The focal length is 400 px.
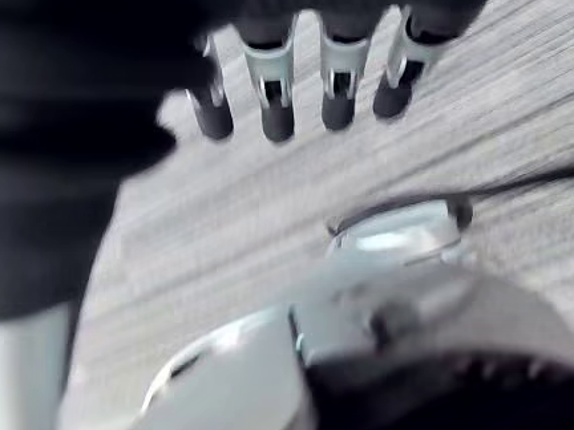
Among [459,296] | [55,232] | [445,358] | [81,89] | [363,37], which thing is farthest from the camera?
[459,296]

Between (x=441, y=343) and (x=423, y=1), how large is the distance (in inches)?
5.77

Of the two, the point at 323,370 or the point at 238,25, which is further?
the point at 323,370

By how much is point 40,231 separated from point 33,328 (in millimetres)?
33

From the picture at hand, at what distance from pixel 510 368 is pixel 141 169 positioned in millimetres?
154

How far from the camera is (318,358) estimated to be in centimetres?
18.5

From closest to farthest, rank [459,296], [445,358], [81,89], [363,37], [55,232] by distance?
[81,89] < [55,232] < [363,37] < [445,358] < [459,296]

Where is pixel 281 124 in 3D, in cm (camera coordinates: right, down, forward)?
(-0.2, -3.9, 16.9)

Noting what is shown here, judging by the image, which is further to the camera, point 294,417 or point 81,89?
point 294,417

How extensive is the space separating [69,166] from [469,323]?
0.622 feet

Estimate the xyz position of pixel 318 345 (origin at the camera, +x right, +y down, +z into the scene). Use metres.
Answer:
(0.015, 0.064, 0.195)

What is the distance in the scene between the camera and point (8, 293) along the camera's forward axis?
0.096m

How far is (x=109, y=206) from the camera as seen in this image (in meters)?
0.101

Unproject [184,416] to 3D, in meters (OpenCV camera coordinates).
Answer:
(-0.046, 0.089, 0.179)

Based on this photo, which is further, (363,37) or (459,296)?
(459,296)

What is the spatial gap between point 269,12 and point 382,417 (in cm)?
13.3

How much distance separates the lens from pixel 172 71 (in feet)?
0.210

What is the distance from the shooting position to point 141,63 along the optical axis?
2.38 inches

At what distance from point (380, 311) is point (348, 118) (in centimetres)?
11.1

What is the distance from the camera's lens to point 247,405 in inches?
6.57

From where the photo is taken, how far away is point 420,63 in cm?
13.0

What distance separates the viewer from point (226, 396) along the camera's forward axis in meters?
0.181

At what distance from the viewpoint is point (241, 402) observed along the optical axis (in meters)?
0.170
